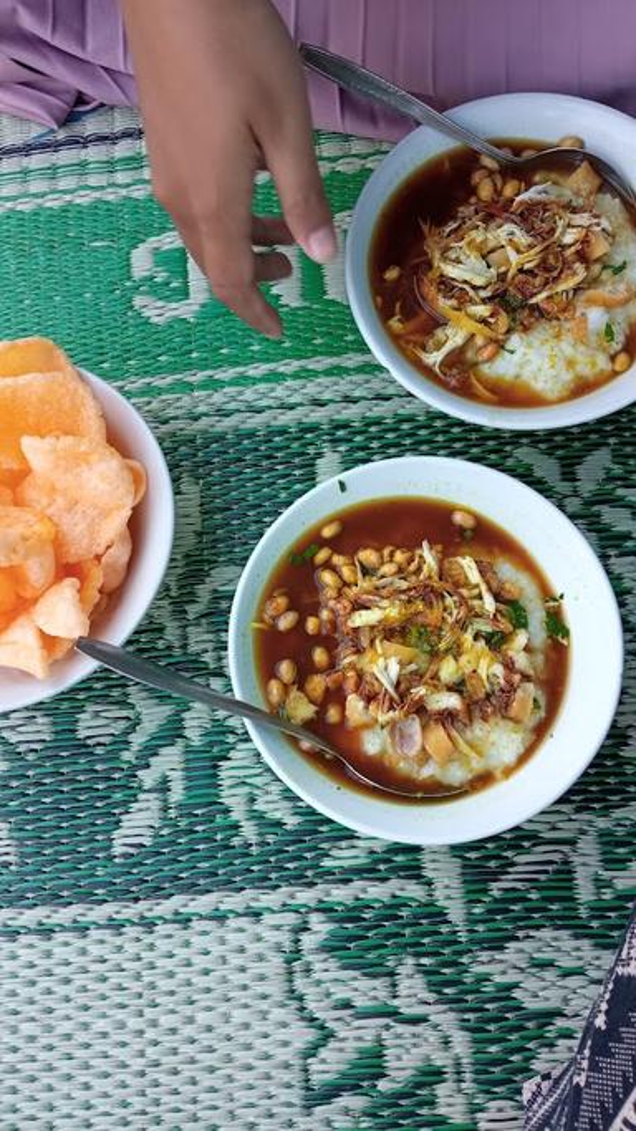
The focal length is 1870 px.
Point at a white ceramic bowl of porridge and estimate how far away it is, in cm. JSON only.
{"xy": [580, 679], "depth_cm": 82.3}
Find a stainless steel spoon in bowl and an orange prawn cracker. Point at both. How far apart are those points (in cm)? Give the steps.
Stainless steel spoon in bowl: at (227, 706), depth ≈ 80.5 cm
Orange prawn cracker: at (78, 492), depth ≈ 79.7 cm
Difference in the image plane ≈ 11.1 cm
Depth difference = 80.5 − 79.7 = 0.8 cm
Total distance = √(difference in the image plane² + depth difference²) = √(11.1² + 0.8²) = 11.1 cm
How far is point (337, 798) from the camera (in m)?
0.80
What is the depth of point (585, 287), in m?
0.88
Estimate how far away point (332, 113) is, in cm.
92.1
